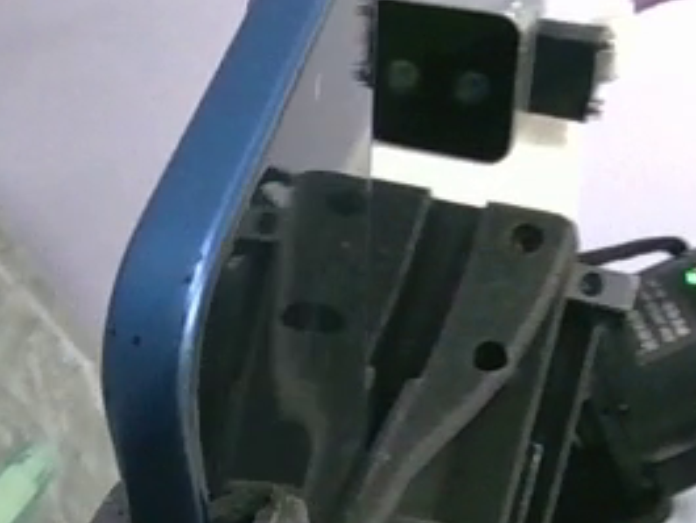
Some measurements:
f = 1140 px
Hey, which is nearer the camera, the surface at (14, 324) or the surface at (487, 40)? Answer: The surface at (487, 40).
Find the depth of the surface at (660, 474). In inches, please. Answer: 13.6 inches.
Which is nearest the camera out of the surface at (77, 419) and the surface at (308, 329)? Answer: The surface at (308, 329).
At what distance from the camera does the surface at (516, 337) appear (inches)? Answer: 9.8 inches.
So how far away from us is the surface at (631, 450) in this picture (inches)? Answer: 13.3 inches.
